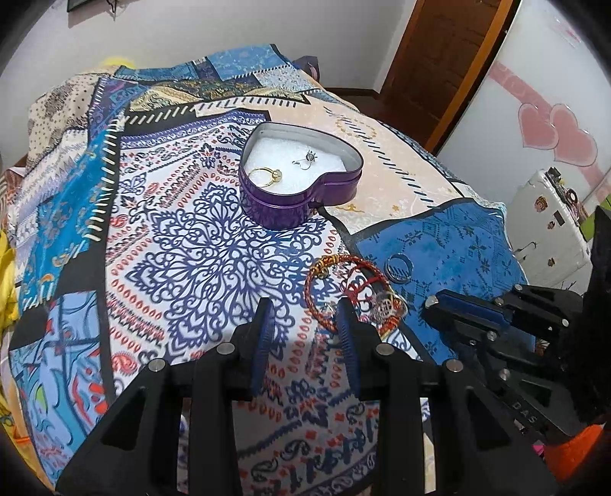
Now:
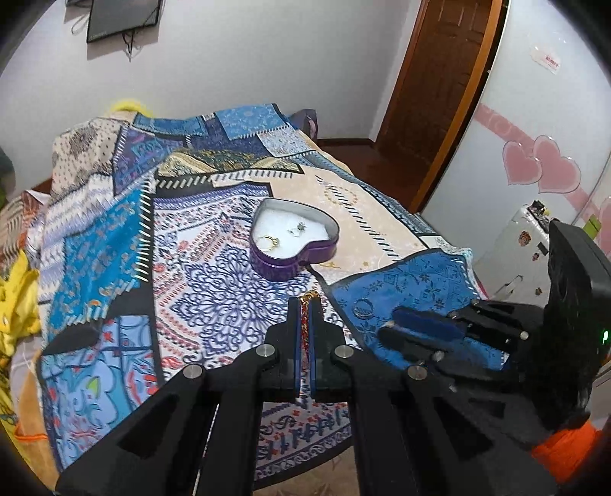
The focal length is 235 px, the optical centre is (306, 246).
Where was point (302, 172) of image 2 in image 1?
[307, 102]
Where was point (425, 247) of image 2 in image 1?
[459, 195]
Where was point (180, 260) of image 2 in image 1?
[145, 208]
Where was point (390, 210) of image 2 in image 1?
[414, 148]
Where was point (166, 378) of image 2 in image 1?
[117, 389]
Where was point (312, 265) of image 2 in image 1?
[326, 208]
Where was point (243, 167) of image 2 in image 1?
[234, 95]
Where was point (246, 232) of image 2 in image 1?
[237, 166]
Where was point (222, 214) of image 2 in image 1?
[204, 145]
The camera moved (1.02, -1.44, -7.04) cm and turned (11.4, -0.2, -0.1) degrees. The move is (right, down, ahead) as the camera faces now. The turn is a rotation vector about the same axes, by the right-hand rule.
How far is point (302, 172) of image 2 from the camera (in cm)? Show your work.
In image 1: (307, 102)
Lens distortion: too large to triangulate
Depth by eye ≈ 39.5 cm
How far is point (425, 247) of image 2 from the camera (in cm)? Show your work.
In image 1: (459, 195)
Lens distortion: too large to triangulate
Depth by eye ≈ 30.2 cm
